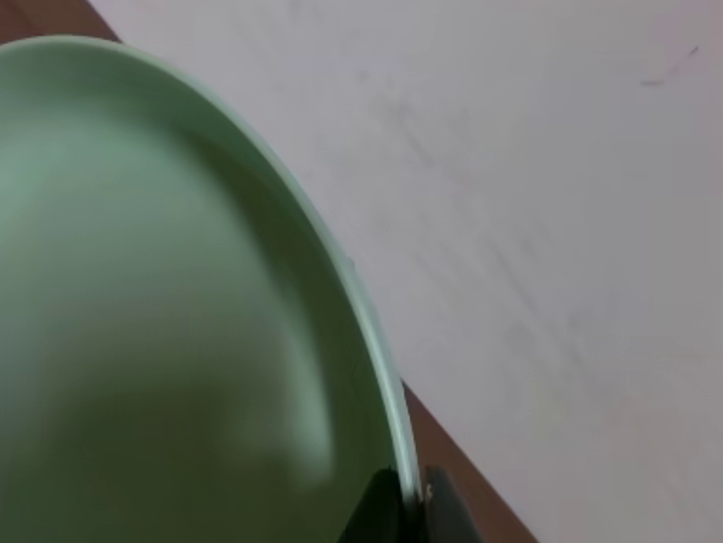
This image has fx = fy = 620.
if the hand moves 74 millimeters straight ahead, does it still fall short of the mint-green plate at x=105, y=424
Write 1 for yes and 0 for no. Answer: 0
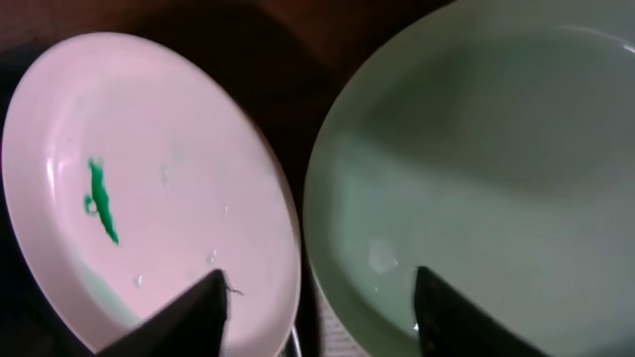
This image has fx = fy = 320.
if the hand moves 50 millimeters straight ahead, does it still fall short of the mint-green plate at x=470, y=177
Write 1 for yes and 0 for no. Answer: 1
